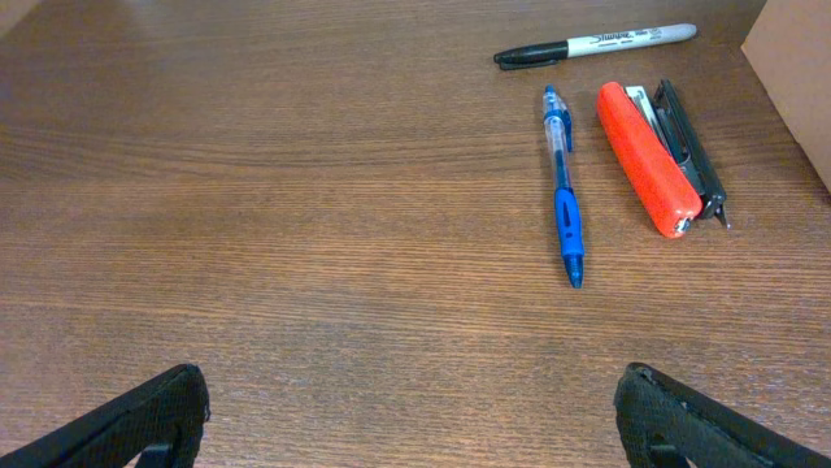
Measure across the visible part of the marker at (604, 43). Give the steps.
Actual span ≈ 13.5 cm
Opposite edges: (497, 62), (695, 28)
Span in pixels = sqrt((695 - 497)^2 + (62 - 28)^2) = 201 px
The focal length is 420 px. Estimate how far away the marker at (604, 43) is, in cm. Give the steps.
Depth = focal length * actual span / span in pixels = 420 * 13.5 / 201 = 28.2 cm
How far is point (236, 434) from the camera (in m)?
0.197
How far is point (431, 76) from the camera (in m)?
0.314
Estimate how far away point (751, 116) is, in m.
0.249
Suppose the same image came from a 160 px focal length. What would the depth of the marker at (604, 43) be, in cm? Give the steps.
Depth = focal length * actual span / span in pixels = 160 * 13.5 / 201 = 10.7 cm
